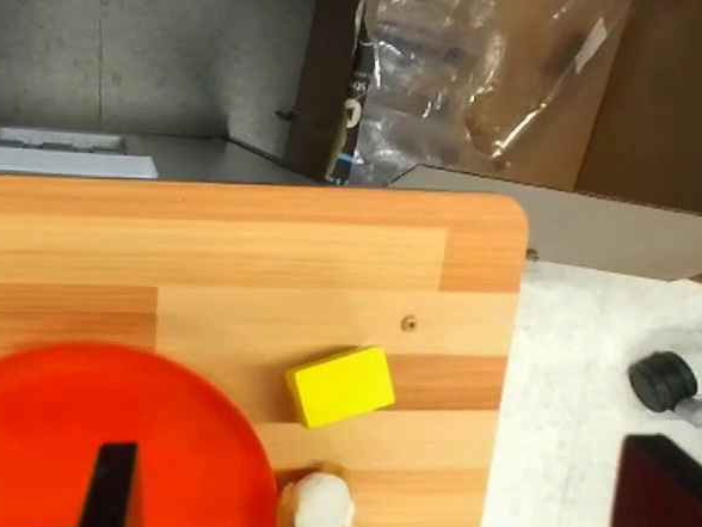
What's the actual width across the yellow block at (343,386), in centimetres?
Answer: 3.2 cm
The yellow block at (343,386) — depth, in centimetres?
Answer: 40.8 cm
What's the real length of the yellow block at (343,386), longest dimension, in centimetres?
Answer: 4.8 cm
